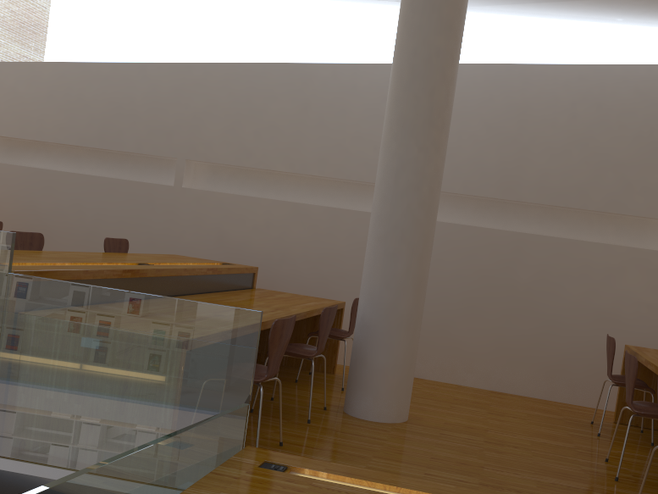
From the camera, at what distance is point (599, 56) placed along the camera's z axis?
6344mm

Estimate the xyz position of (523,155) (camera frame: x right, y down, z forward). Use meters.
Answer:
(1.66, -0.78, 6.35)

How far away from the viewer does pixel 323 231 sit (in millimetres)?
6744

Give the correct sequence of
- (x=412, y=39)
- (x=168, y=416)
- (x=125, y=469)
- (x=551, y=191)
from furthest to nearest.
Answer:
1. (x=551, y=191)
2. (x=412, y=39)
3. (x=168, y=416)
4. (x=125, y=469)

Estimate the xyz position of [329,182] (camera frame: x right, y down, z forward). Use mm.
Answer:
(2, -592, 6967)

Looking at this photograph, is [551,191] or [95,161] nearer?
[551,191]

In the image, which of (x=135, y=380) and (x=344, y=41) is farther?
(x=344, y=41)

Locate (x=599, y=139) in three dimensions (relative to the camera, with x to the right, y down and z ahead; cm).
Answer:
(226, -90, 622)

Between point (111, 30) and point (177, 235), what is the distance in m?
2.11

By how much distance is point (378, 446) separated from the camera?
410 centimetres

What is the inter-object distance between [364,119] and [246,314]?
13.0 ft

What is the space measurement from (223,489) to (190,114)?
5.09m

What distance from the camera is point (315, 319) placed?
6.20 meters

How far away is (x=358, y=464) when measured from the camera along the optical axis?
372 cm

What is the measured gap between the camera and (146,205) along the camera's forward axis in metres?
7.14

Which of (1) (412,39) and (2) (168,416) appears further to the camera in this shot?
(1) (412,39)

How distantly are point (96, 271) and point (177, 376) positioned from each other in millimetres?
1043

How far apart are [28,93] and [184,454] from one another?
5893mm

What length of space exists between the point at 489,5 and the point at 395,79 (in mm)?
2082

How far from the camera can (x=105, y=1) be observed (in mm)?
7416

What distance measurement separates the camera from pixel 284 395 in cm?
512

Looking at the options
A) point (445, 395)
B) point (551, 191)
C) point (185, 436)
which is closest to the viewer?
point (185, 436)

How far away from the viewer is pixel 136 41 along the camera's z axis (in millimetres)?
7330
